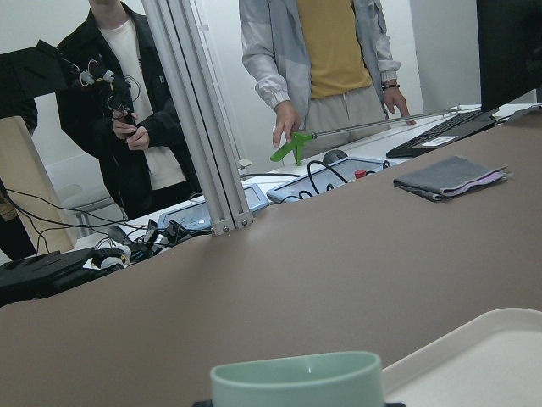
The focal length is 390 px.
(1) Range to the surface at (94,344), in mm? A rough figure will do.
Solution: 433 mm
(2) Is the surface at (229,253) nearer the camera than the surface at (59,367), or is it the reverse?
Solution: the surface at (59,367)
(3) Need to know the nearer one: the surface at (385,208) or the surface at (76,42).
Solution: the surface at (385,208)
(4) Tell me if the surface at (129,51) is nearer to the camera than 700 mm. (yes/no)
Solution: no
